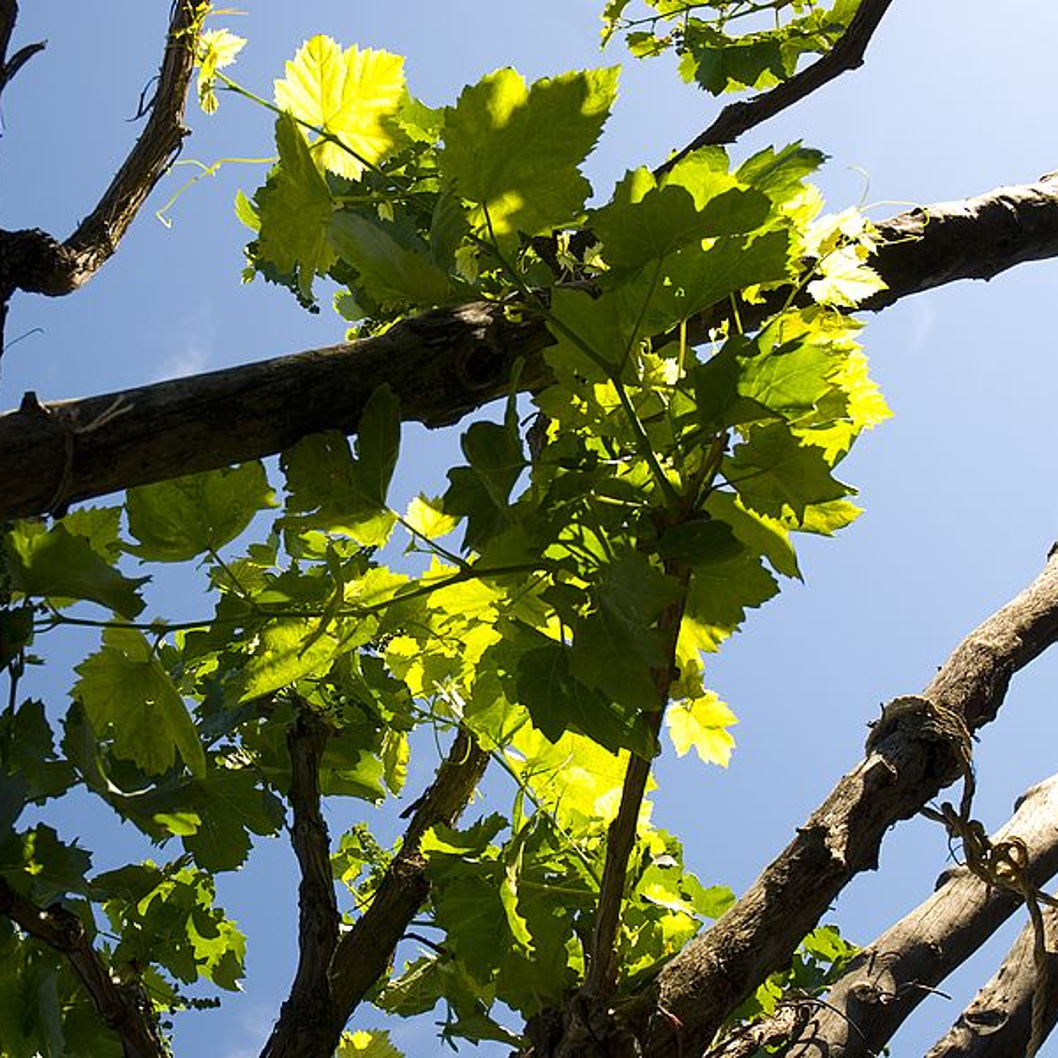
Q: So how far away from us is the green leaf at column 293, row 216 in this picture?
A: It's about 114.6 centimeters away.
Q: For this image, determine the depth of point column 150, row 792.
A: Looks like 128.5 centimeters.
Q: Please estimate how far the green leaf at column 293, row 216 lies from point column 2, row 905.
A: About 52.5 centimeters apart.
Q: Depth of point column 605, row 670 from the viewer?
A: I'd estimate 100.6 centimeters.
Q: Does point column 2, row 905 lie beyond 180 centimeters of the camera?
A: No.
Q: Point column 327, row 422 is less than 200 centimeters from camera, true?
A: Yes.
